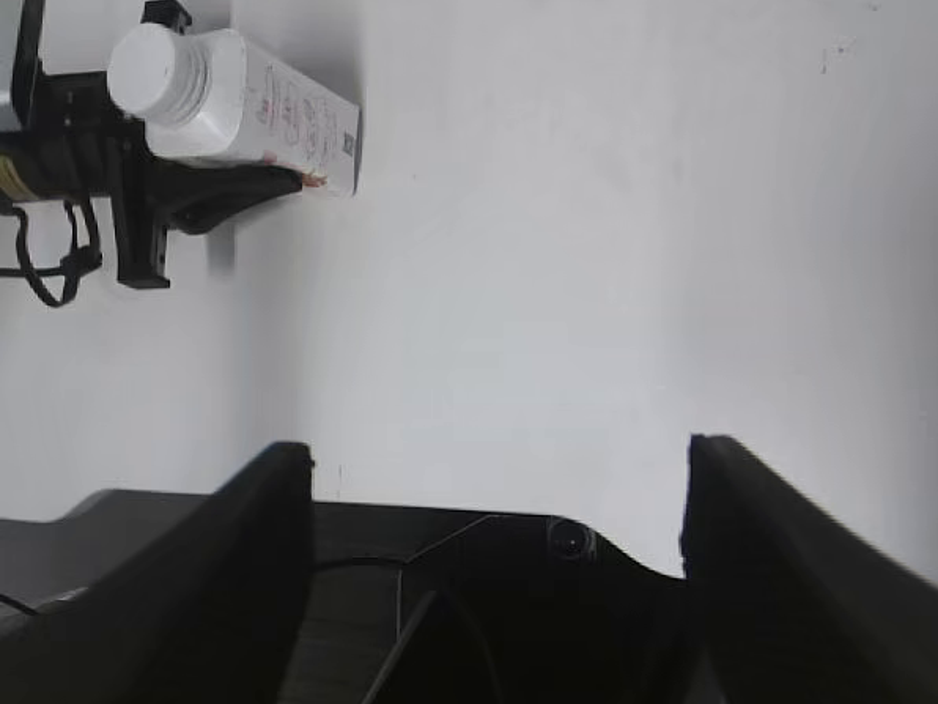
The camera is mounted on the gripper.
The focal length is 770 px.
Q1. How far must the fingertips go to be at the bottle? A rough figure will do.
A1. 28 cm

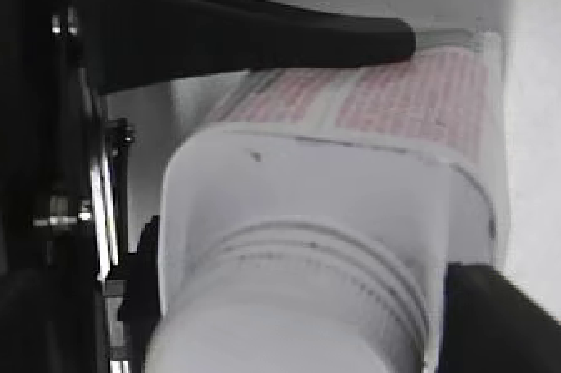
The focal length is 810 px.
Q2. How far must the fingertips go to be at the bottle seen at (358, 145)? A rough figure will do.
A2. 3 cm

